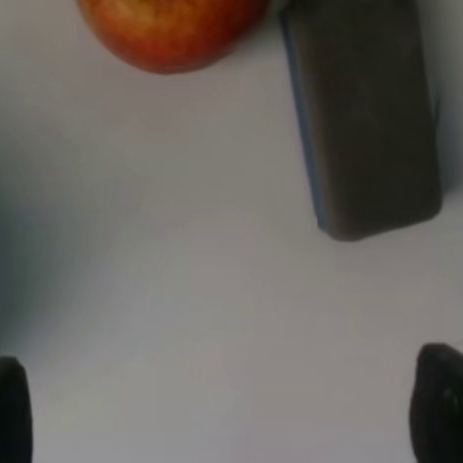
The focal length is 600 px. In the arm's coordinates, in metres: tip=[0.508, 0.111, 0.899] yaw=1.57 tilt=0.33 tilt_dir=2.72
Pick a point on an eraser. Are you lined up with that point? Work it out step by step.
Eraser: at (364, 109)
Going straight down, the gripper lands at: (155, 260)
Offset right in the image ≈ 0.088 m
Offset up in the image ≈ 0.065 m
Image right, in the arm's axes = (cos(yaw), sin(yaw)) = (cos(1.57), sin(1.57)) = (0.001, 1.000)
Image up, in the arm's axes = (-sin(yaw), cos(yaw)) = (-1.000, 0.001)
Move = offset right × image right + offset up × image up = 0.088 × (0.001, 1.000) + 0.065 × (-1.000, 0.001) = (-0.065, 0.088) m
Goal = tip + move = (0.508, 0.111) + (-0.065, 0.088) = (0.443, 0.199) m
Distance to move = √((-0.065)² + 0.088²) = 0.109 m
Lined up (within 0.02 m)? 0.109 ≥ 0.02, so no
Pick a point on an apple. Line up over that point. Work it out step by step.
Apple: at (170, 19)
Going straight down, the gripper lands at: (155, 260)
Offset right in the image ≈ 0.003 m
Offset up in the image ≈ 0.092 m
Image right, in the arm's axes = (cos(yaw), sin(yaw)) = (cos(1.57), sin(1.57)) = (0.001, 1.000)
Image up, in the arm's axes = (-sin(yaw), cos(yaw)) = (-1.000, 0.001)
Move = offset right × image right + offset up × image up = 0.003 × (0.001, 1.000) + 0.092 × (-1.000, 0.001) = (-0.092, 0.003) m
Goal = tip + move = (0.508, 0.111) + (-0.092, 0.003) = (0.416, 0.114) m
Distance to move = √((-0.092)² + 0.003²) = 0.092 m
Lined up before the move (within 0.02 m)? 0.092 ≥ 0.02, so no
